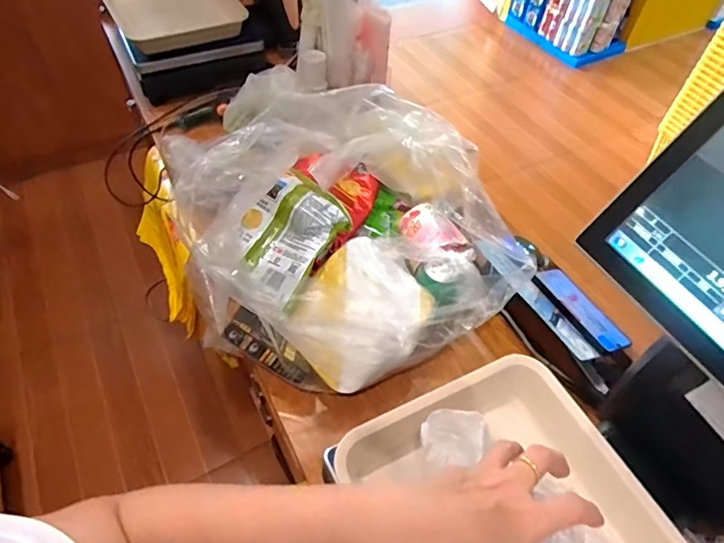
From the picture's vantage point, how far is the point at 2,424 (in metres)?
1.354

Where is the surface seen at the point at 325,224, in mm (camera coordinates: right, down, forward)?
(-50, -65, 695)

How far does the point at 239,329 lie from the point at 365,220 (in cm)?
27.7

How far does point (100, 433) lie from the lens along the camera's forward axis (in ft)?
4.588

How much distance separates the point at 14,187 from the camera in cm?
179.1

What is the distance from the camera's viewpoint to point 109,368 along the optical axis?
1.462 m

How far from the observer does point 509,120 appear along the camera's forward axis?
215.6 cm

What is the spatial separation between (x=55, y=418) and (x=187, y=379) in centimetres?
36.0

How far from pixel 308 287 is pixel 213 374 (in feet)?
3.009

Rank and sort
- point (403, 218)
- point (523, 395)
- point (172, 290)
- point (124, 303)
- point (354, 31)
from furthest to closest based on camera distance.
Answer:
point (124, 303), point (172, 290), point (354, 31), point (403, 218), point (523, 395)

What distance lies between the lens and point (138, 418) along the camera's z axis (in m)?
1.436

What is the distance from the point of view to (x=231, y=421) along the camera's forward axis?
145.8 cm

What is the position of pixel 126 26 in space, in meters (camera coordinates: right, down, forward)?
(-0.496, -0.517, 1.048)

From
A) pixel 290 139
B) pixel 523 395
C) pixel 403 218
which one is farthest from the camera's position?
pixel 403 218

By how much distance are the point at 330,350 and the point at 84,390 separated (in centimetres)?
113.5

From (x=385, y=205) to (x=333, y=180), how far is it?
0.119m

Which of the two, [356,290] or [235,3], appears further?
[235,3]

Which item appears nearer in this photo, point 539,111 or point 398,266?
point 398,266

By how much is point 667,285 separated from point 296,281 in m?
0.440

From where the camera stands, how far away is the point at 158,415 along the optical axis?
1448 mm

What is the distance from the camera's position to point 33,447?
135.3 cm

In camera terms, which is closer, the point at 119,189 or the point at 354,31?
the point at 354,31

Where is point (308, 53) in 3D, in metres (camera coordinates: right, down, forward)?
(-0.108, -0.443, 1.010)
